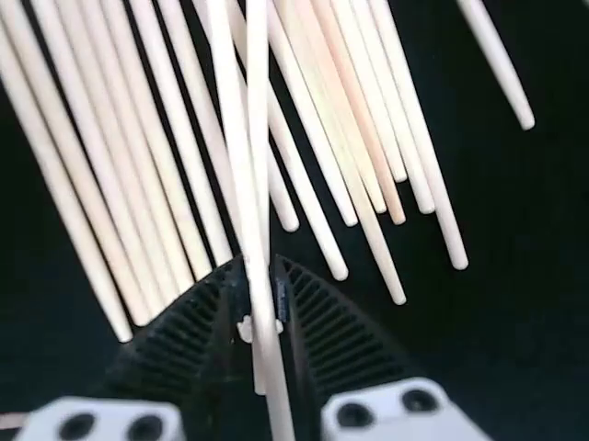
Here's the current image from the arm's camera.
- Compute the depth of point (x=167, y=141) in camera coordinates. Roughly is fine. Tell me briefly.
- Roughly 13 cm from the viewpoint.
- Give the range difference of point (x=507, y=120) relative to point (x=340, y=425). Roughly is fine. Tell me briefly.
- Close to 8 cm.
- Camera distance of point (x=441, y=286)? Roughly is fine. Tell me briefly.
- Around 16 cm.
